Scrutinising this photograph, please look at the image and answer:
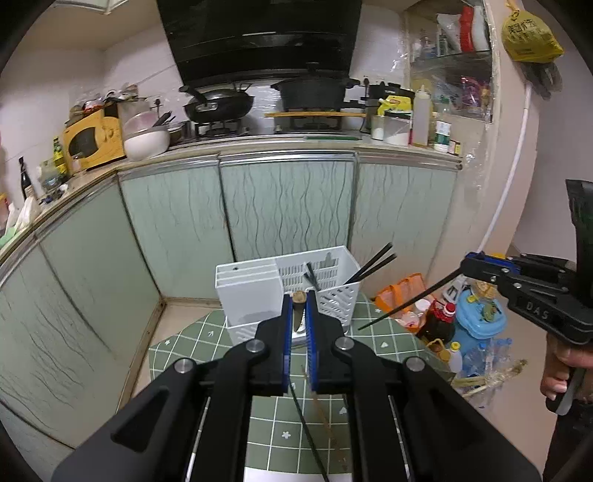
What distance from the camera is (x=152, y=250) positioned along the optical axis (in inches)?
34.16

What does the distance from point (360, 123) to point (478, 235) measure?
2.772ft

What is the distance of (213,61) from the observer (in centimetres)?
81.0

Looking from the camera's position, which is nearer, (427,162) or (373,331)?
(373,331)

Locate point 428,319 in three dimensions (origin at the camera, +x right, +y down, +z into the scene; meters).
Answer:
(0.480, 0.264, 0.701)

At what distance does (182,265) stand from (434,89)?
4.839 feet

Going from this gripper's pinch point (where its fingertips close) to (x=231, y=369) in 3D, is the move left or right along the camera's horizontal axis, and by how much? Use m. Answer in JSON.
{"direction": "left", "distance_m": 0.021}

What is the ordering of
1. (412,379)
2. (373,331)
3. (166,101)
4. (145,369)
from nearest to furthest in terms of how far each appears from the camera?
1. (412,379)
2. (373,331)
3. (145,369)
4. (166,101)

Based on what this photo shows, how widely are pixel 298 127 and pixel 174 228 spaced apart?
2.255 feet

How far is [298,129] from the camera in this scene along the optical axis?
2.950 ft

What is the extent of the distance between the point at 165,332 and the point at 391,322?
1025mm

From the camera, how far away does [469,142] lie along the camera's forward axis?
58.8 cm

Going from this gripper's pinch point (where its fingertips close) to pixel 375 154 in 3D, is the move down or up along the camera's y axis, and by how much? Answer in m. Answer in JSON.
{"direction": "up", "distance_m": 0.336}

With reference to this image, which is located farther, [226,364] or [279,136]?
[279,136]

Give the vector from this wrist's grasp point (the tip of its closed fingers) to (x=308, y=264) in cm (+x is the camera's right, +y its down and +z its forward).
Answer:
(2.3, -0.1, 29.6)

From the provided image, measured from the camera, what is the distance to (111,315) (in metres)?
0.63

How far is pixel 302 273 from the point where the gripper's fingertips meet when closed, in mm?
310

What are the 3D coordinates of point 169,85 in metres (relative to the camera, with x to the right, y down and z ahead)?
(-0.742, -0.945, 0.930)

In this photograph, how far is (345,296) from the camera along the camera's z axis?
390 mm

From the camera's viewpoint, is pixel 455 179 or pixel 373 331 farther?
pixel 455 179

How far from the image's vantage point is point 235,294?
1.165ft

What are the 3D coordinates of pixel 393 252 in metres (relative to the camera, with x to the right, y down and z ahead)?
(0.404, 0.025, 0.890)

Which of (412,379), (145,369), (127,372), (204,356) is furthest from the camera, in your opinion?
(145,369)

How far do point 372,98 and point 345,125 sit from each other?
26.0cm

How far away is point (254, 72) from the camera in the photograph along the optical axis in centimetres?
92.2

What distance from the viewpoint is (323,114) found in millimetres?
761

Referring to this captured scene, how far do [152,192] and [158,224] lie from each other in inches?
5.53
